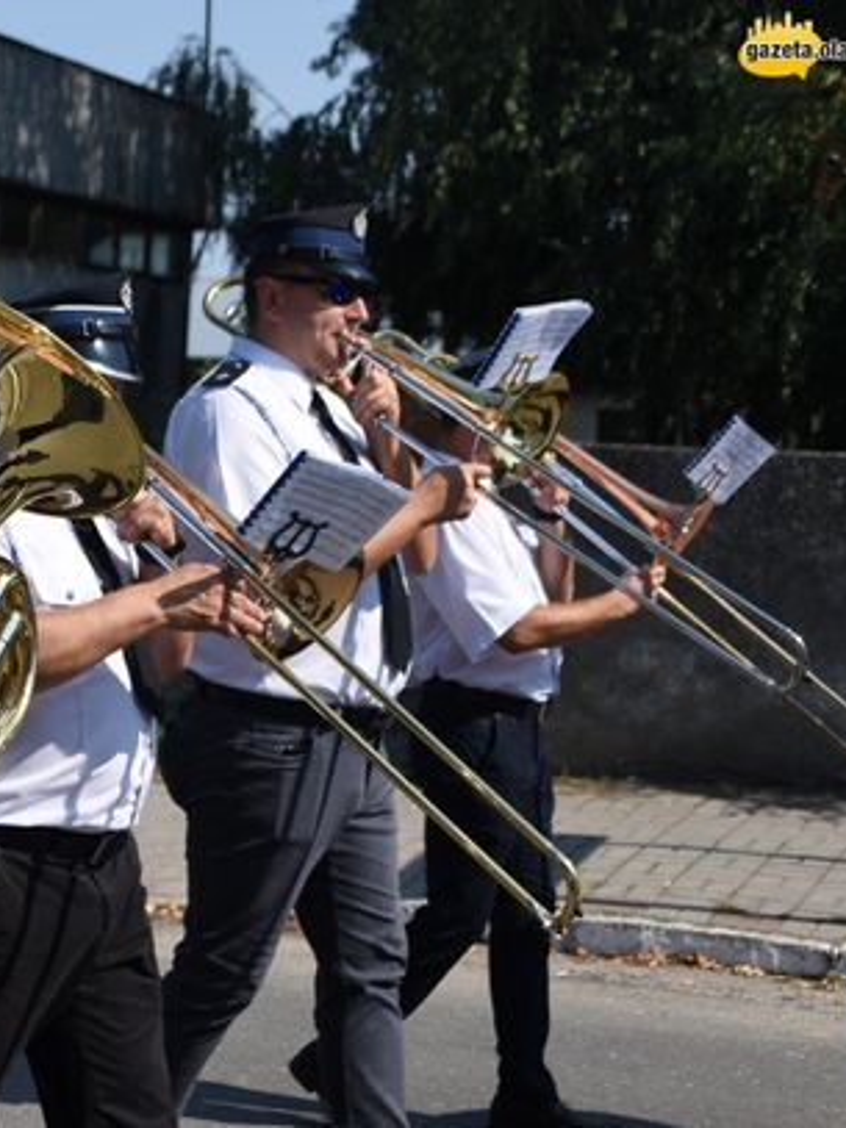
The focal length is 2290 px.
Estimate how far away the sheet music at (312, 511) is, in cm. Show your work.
Edges: (360, 466), (279, 566)
Real size: about 21.3 cm
Size in pixels = sqrt((360 - 279)^2 + (566 - 466)^2) = 129 px
Distance from the camera = focal length * real size / size in pixels = 2290 * 21.3 / 129 = 378.1 cm
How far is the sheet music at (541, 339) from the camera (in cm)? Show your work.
Edges: (476, 386), (592, 306)
Real size: about 31.5 cm
Size in pixels = sqrt((592 - 476)^2 + (386 - 306)^2) = 141 px
Distance from the camera = focal length * real size / size in pixels = 2290 * 31.5 / 141 = 511.6 cm
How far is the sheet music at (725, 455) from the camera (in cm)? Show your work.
Edges: (758, 432), (698, 492)
Real size: about 20.7 cm
Size in pixels = sqrt((758 - 698)^2 + (492 - 432)^2) = 85 px
Distance from the camera = focal length * real size / size in pixels = 2290 * 20.7 / 85 = 557.7 cm
